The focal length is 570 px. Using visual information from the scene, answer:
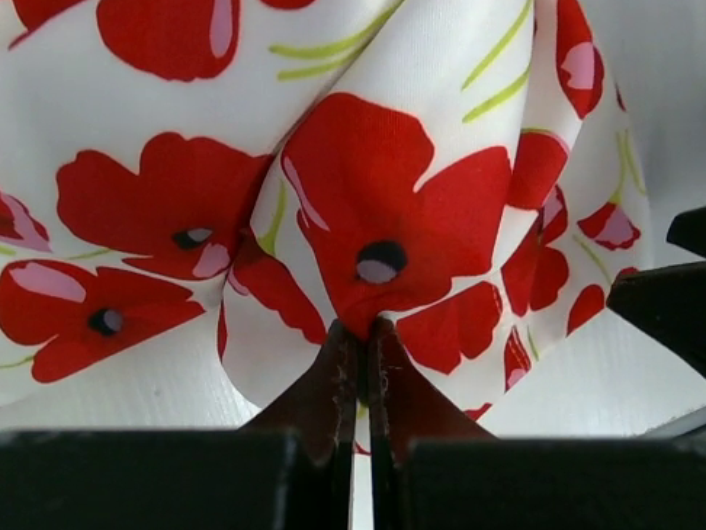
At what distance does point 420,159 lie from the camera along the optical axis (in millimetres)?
126

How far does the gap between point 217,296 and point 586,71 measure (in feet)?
0.438

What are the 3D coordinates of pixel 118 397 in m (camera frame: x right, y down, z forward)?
(-0.085, 0.048, 0.207)

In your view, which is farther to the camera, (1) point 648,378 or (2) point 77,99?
(1) point 648,378

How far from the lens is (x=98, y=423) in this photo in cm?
20.7

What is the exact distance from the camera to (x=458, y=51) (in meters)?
0.121

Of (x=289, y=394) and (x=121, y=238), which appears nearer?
(x=289, y=394)

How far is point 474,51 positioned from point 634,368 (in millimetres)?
206

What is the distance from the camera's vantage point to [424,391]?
0.314ft

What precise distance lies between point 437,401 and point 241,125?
0.283 ft

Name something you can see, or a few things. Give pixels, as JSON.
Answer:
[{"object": "skirt", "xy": [337, 176]}]

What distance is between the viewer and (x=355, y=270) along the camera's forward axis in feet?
0.450

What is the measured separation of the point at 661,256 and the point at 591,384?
0.223 ft

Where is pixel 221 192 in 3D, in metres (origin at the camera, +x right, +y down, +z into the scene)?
(-0.035, -0.019, 0.152)

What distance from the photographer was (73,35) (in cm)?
14.0

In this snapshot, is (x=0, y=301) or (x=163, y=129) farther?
(x=0, y=301)

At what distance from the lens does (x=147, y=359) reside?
20.7 cm

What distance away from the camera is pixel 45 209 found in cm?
15.8
